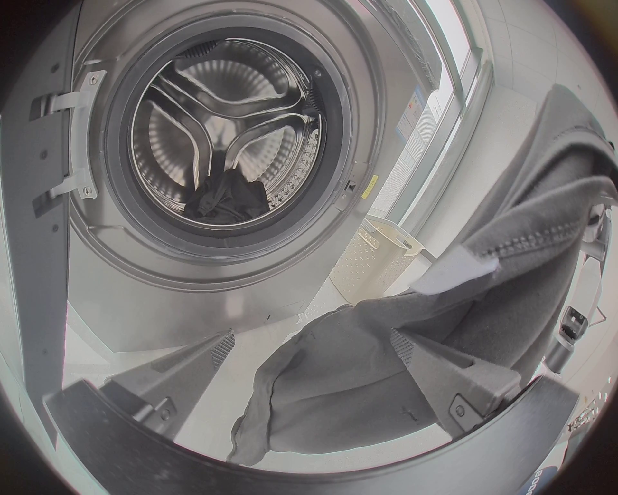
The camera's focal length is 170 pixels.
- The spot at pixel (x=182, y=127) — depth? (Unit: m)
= 0.28
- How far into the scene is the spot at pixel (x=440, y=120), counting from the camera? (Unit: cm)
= 124
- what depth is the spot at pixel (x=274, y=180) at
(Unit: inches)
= 21
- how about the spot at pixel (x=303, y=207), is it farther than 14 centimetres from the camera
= yes
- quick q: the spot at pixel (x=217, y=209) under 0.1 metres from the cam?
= no
